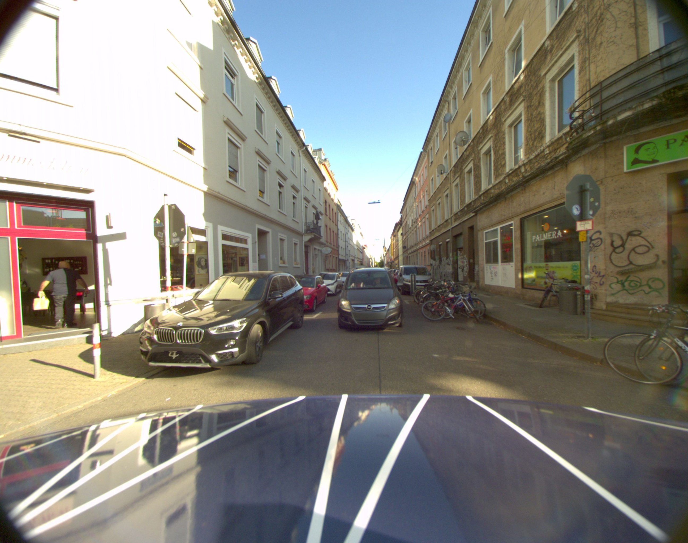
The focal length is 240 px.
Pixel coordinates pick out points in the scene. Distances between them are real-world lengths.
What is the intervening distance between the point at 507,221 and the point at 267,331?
1068 centimetres

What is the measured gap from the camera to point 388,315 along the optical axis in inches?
233

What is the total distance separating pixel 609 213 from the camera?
5846 mm

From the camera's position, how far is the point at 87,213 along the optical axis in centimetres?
577

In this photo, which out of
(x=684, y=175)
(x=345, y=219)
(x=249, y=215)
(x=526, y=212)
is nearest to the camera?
(x=684, y=175)

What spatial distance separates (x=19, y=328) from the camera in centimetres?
514

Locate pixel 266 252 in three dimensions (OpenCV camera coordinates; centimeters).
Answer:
(-465, -127, 1416)

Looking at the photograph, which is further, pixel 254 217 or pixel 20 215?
pixel 254 217

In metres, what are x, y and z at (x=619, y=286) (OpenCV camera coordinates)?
(6.53, 0.29, 5.76)

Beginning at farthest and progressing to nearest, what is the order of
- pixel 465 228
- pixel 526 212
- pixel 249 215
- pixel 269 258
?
pixel 465 228 → pixel 269 258 → pixel 249 215 → pixel 526 212

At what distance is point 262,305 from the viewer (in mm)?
4757

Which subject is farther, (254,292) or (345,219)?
(345,219)

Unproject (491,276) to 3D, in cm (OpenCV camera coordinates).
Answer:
(730, 9, 1209)

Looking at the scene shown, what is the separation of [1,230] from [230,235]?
5841mm

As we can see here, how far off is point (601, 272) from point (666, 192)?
1.97m

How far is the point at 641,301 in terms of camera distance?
18.1ft

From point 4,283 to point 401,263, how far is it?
62.4 meters

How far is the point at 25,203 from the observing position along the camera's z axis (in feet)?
16.8

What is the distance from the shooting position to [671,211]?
5445mm

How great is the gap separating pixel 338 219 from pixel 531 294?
31071 mm

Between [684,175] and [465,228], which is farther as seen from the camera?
[465,228]

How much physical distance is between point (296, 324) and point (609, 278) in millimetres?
7898

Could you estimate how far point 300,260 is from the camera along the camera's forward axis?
19.4m
